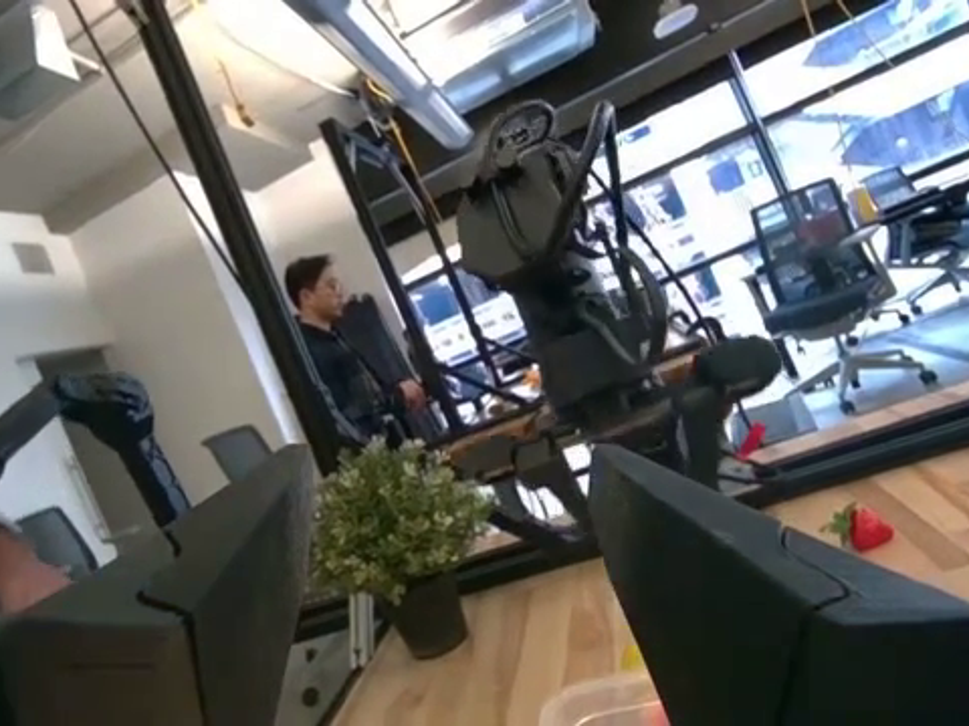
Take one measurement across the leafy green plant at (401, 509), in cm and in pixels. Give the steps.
Real span ≈ 15.9 cm
Edge pixels: (379, 595), (419, 441)
Apparent span = sqrt((419 - 379)^2 + (595 - 441)^2) = 159 px
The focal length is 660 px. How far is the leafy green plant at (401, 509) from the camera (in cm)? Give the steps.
Depth = focal length * real span / apparent span = 660 * 15.9 / 159 = 66.0 cm
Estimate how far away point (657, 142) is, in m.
4.21
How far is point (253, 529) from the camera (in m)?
0.07
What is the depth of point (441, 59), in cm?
377.9
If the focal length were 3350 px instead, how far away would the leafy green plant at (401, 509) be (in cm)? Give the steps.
Depth = focal length * real span / apparent span = 3350 * 15.9 / 159 = 335.0 cm
